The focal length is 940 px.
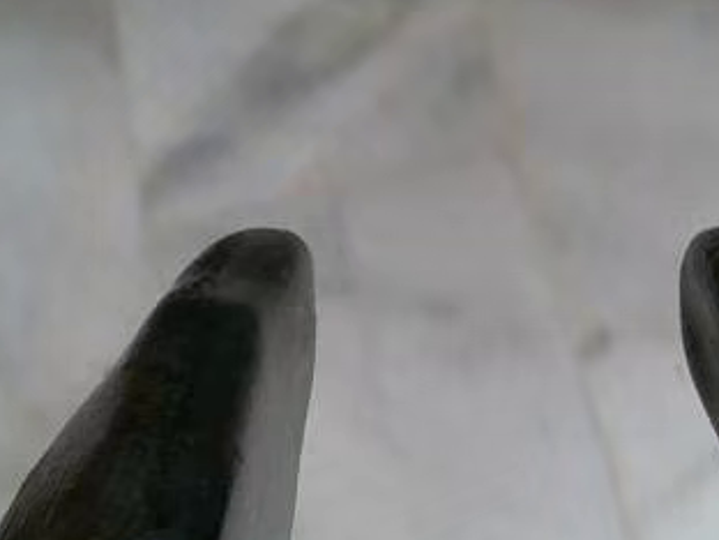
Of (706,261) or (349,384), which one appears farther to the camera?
(349,384)

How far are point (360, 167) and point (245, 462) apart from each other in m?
0.744

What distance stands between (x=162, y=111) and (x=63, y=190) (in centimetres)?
10.9

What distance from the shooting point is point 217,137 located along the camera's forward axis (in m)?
0.812

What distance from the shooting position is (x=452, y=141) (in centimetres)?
80.9

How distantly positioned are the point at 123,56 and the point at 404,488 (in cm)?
45.1

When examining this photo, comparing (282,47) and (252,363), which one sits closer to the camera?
(252,363)

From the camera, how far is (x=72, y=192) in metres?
0.805

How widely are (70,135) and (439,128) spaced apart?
1.057 feet

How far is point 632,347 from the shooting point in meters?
0.743

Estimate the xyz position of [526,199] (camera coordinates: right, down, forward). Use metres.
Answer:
(0.139, -0.060, 0.791)

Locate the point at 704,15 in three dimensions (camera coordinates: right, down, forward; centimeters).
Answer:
(31.4, -23.4, 84.8)

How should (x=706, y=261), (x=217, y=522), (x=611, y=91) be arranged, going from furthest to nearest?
1. (x=611, y=91)
2. (x=706, y=261)
3. (x=217, y=522)

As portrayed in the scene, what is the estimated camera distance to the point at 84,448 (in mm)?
61

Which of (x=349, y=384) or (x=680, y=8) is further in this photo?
(x=680, y=8)

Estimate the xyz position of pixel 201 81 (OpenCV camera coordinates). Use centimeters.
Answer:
(-14.2, -16.7, 82.7)

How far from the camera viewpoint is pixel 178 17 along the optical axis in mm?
844

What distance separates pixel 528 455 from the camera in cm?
71.2

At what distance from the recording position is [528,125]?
0.816 meters

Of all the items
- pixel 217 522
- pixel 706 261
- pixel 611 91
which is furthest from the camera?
pixel 611 91

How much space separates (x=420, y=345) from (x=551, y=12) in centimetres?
33.7

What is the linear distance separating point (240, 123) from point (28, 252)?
0.688 ft

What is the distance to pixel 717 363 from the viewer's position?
91 mm
